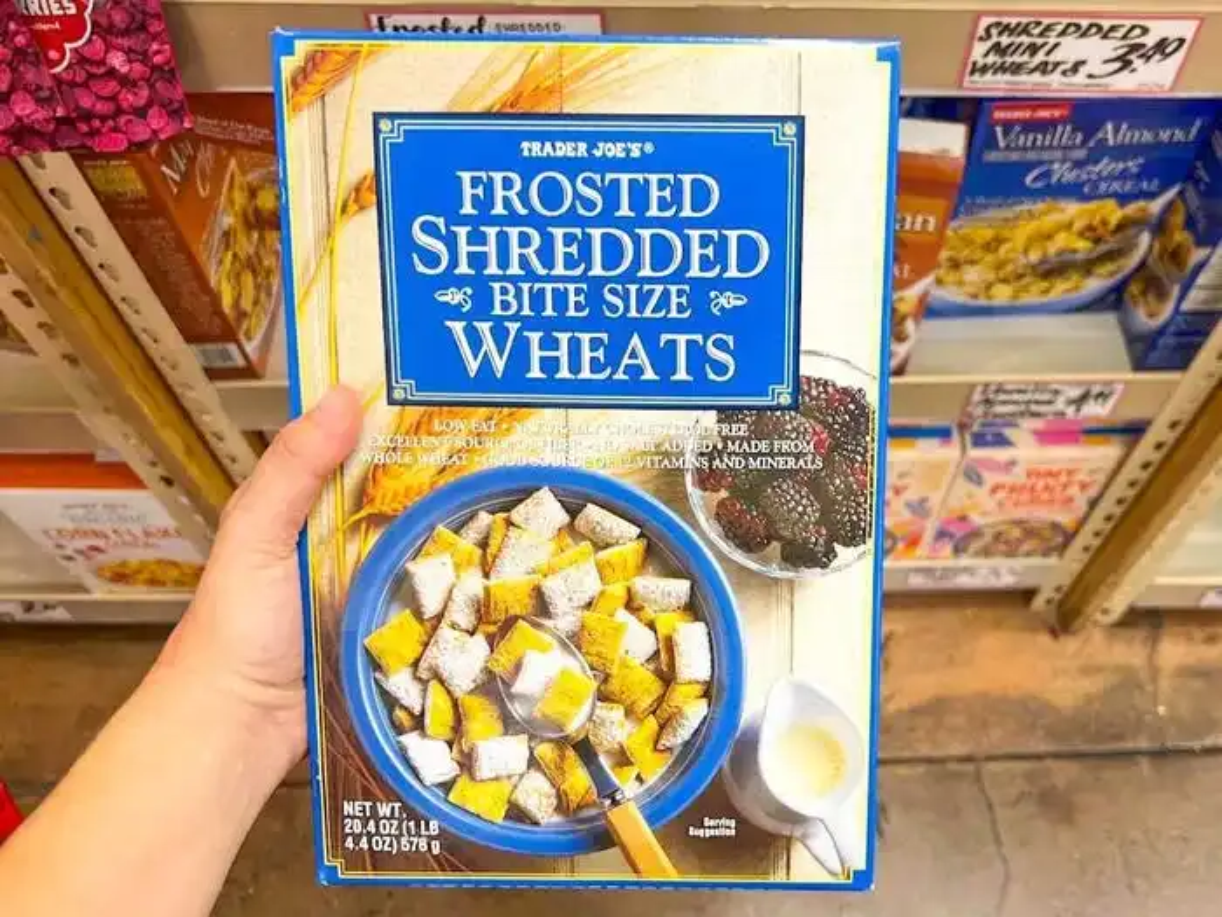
Q1. The price tag at (486, 21) — real length? In m, please. Digits only.
A1. 0.16

Q2. What's the depth of the price tag at (486, 21) in this frame? In m, please. Digits only.
A2. 1.28

